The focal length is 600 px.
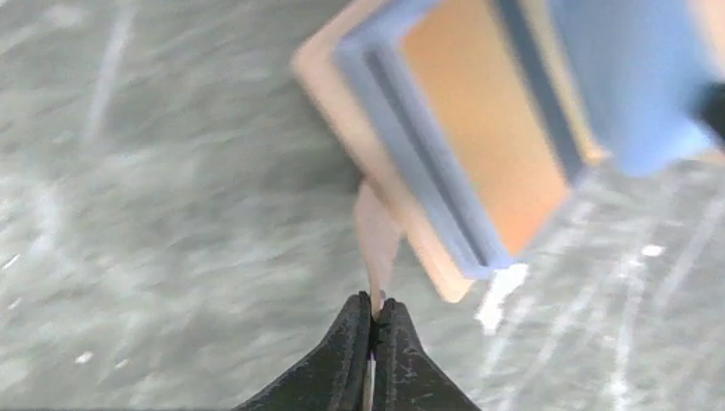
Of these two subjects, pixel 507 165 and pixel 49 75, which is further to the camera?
pixel 507 165

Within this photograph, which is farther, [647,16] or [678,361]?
[678,361]

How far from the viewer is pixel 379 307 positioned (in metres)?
0.133

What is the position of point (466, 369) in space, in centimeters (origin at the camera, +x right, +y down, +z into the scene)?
(4.4, 6.9, 24.8)

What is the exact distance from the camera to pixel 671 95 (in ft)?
0.595

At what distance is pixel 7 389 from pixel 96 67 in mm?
99

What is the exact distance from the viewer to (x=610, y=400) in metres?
0.293

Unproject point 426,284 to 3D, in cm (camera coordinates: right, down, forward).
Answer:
(2.4, 3.0, 22.4)

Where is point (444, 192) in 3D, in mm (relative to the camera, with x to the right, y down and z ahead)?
(26, -4, 184)

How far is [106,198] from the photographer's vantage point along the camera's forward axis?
0.571ft

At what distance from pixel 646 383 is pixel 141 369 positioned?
24.7 centimetres

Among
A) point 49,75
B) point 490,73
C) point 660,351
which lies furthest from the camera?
point 660,351

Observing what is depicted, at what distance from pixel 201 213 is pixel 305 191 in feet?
0.107

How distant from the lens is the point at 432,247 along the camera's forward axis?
19.8cm

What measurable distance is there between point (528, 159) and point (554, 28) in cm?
4.2

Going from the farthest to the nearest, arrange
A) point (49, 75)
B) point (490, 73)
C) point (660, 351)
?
point (660, 351) → point (490, 73) → point (49, 75)

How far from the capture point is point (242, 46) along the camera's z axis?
0.173 m

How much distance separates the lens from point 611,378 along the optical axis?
0.941 feet

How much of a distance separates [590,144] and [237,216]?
12.7 cm

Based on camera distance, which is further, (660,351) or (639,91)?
(660,351)

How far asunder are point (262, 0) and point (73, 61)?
0.051 metres

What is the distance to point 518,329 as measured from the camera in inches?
9.89

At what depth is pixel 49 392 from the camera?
0.187m
